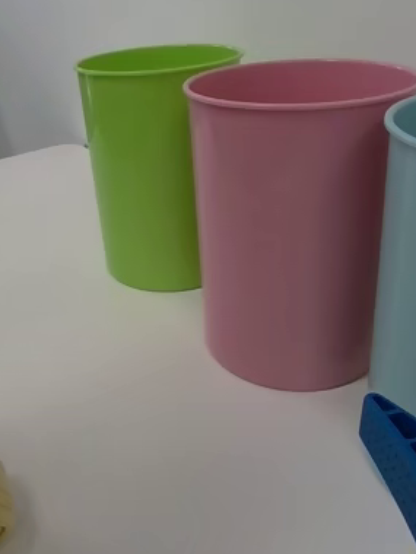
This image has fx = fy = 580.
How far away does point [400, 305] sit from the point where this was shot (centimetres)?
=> The depth is 31.4 centimetres.
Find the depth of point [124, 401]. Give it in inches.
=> Somewhere near 17.7 inches.
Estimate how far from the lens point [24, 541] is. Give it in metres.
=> 0.342 metres, roughly.
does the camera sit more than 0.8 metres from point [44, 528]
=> No
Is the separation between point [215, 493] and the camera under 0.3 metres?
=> No
